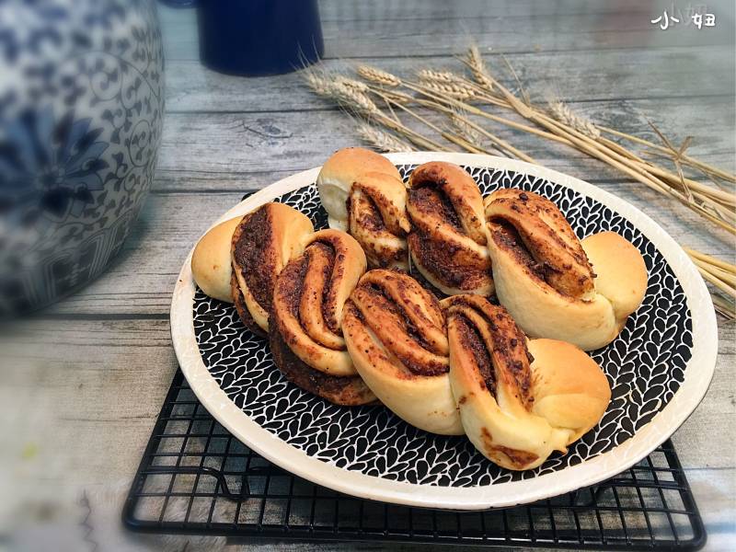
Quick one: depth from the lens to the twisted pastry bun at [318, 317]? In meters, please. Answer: 0.507
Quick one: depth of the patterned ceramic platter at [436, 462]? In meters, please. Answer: 0.481
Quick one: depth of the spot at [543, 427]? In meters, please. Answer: 0.460
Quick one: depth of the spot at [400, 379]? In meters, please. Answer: 0.471
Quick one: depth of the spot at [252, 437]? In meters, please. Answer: 0.487
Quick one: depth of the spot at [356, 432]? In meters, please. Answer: 0.500
